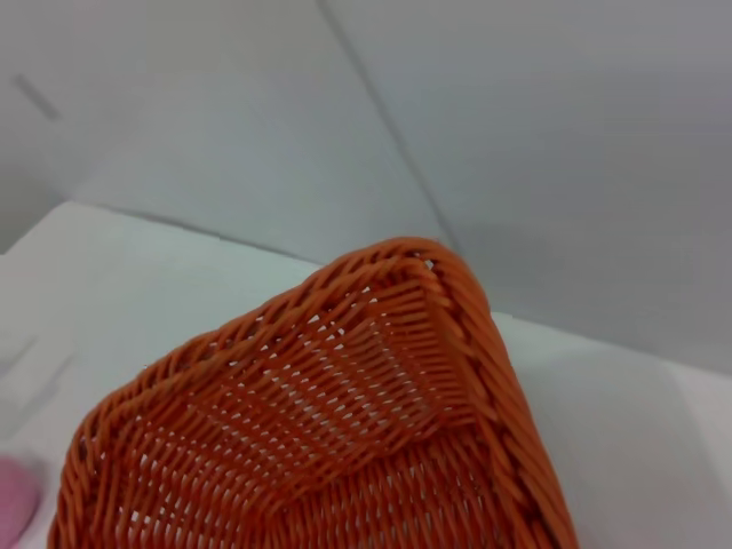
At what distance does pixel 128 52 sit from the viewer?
1.222ft

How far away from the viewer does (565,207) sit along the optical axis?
278 mm

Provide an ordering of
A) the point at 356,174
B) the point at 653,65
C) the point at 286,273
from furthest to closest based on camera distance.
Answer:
1. the point at 286,273
2. the point at 356,174
3. the point at 653,65

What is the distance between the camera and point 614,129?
0.230 meters

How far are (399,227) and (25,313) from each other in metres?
0.415

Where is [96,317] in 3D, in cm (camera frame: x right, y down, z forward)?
(-22.4, 3.3, 56.4)

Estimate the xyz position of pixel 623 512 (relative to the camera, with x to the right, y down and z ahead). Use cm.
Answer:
(10.7, 10.2, 30.1)

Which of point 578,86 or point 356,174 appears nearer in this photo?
point 578,86

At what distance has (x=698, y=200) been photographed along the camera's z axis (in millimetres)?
237

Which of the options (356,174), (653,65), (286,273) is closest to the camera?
(653,65)

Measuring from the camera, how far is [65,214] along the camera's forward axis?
0.725m

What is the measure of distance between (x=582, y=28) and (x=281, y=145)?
0.191 meters

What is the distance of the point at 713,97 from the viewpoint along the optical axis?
0.202m

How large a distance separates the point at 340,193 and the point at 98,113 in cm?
20.0

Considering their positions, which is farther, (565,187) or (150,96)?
(150,96)

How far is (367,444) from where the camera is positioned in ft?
1.166

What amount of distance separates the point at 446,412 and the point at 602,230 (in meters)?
0.122

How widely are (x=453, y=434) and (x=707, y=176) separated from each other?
0.588 feet

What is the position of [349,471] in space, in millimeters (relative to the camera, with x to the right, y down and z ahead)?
(-13, 102, 361)

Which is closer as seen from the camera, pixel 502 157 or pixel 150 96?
pixel 502 157

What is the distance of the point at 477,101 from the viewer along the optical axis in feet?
0.832

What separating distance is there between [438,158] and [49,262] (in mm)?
504

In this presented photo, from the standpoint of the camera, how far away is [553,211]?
28.4cm
